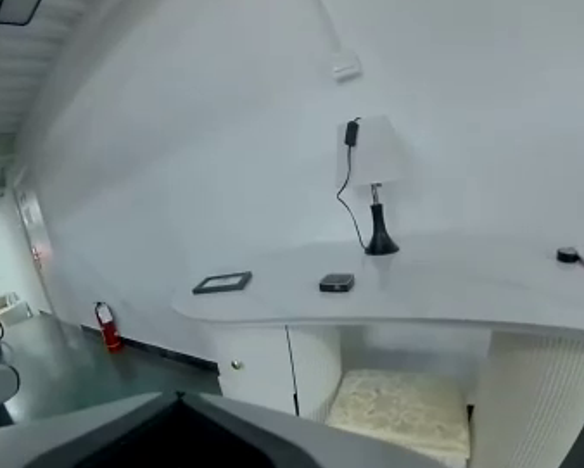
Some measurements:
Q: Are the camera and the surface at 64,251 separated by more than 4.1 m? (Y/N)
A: N
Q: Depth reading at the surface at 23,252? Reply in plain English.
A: 2.53 m.
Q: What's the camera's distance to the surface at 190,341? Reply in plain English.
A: 1.47 m.
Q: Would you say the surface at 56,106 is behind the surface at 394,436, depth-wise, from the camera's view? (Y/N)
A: Y
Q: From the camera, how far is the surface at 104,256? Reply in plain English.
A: About 1.63 m from the camera.
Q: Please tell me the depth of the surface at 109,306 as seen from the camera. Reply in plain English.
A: It's roughly 1.77 m from the lens.
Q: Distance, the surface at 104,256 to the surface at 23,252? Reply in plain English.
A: It's about 2.71 m.
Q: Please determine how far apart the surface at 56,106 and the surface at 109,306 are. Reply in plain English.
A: approx 1.84 m
